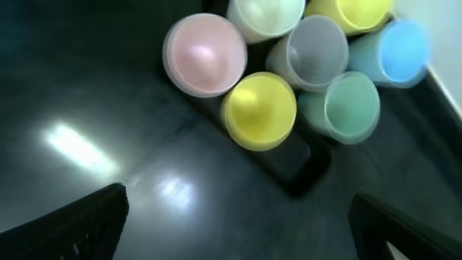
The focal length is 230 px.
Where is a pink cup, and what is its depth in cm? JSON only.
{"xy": [204, 50], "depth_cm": 25.5}
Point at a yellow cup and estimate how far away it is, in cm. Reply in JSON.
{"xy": [258, 108], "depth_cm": 27.4}
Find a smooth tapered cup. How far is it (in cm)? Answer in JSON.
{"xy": [341, 111], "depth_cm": 30.1}
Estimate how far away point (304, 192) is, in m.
0.370
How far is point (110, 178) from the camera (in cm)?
29.9
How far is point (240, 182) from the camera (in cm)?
34.1
